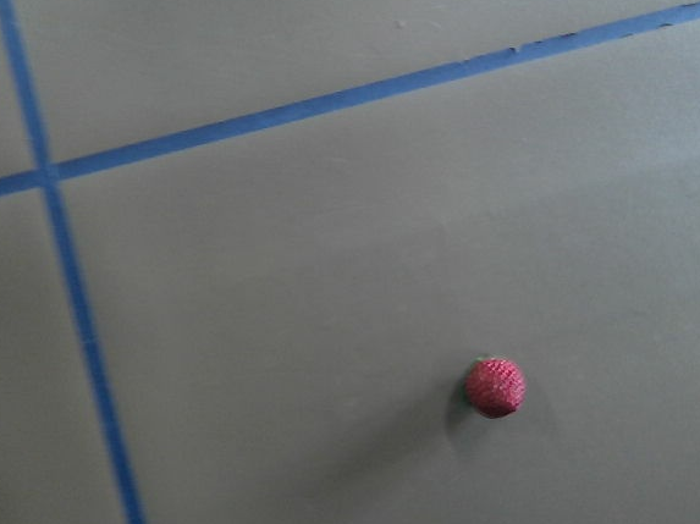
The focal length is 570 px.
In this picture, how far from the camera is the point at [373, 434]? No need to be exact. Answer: Approximately 31 centimeters.
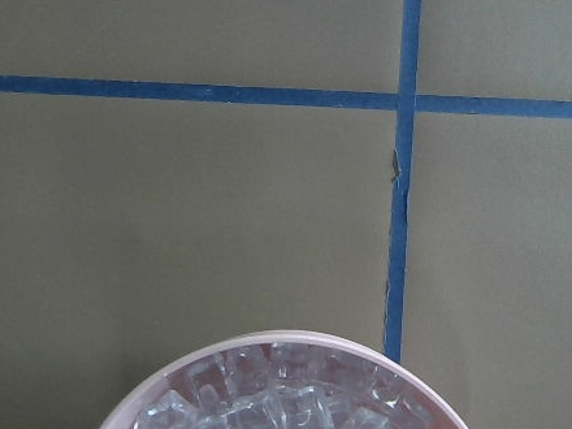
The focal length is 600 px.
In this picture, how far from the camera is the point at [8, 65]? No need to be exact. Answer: Approximately 37 centimeters.
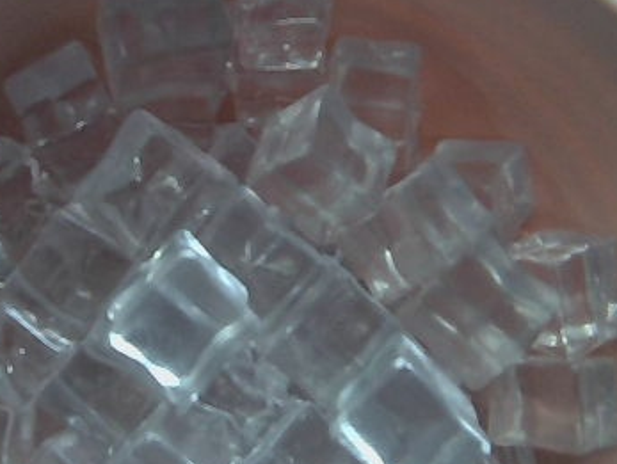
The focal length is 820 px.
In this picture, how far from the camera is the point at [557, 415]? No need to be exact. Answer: Approximately 19 centimeters.
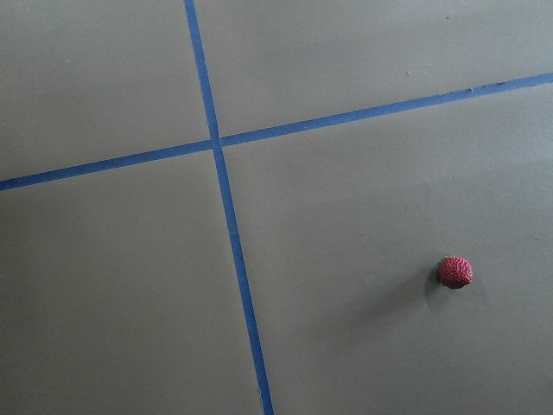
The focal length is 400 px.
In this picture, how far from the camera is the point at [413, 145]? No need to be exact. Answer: Approximately 41 centimeters.
